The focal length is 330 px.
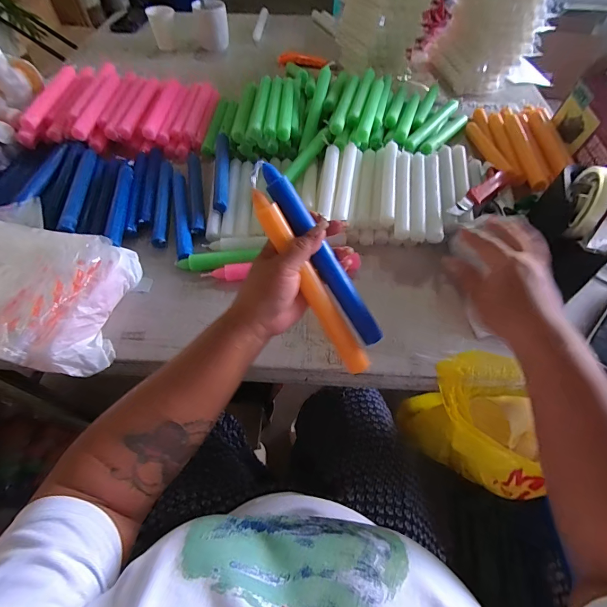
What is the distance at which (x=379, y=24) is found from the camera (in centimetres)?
66.7

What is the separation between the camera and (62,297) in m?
0.391

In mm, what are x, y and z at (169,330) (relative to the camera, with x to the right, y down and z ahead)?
(-180, 37, 449)

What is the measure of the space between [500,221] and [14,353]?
0.528 m

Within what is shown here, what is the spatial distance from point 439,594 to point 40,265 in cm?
50.8

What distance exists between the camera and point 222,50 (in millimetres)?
933

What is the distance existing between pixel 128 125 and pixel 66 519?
622 millimetres

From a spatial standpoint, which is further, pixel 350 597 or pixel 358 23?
pixel 358 23

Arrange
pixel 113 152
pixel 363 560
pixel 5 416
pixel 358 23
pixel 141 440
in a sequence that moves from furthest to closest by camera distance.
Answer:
pixel 358 23, pixel 113 152, pixel 5 416, pixel 141 440, pixel 363 560

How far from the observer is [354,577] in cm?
21.9

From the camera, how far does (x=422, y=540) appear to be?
434mm

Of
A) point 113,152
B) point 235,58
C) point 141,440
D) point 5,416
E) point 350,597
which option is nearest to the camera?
point 350,597

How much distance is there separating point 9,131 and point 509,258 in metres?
0.804

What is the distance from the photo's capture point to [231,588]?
0.199 m

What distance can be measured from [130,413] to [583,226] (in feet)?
1.800

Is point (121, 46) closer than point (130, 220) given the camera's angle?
No

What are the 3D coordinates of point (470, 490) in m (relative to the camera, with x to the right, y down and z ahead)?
(0.437, 0.488, 0.873)

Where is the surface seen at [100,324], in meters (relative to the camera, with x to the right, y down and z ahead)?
(-0.261, 0.028, 0.427)

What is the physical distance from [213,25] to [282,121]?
1.805ft

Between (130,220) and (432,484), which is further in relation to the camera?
(432,484)

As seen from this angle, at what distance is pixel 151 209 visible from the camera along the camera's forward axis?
0.535 m

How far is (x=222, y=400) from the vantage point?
312 millimetres

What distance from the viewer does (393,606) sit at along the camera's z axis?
7.98 inches
